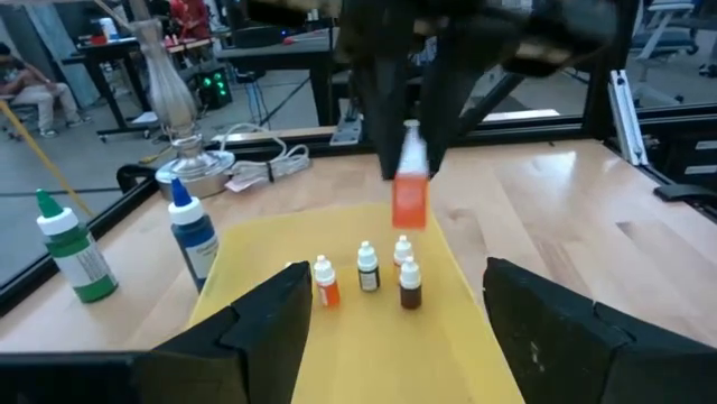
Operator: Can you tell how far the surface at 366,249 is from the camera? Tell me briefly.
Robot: 31.8 centimeters or so.
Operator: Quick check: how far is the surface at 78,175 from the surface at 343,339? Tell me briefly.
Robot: Somewhere around 369.1 centimeters.
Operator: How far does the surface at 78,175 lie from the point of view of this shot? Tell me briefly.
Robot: Around 307.2 centimeters.
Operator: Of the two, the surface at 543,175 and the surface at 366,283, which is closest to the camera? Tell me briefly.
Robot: Should be the surface at 366,283.
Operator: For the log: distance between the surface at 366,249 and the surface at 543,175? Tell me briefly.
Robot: roughly 31.8 centimeters
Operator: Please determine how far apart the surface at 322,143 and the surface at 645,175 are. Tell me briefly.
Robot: Straight line: 48.9 centimeters.
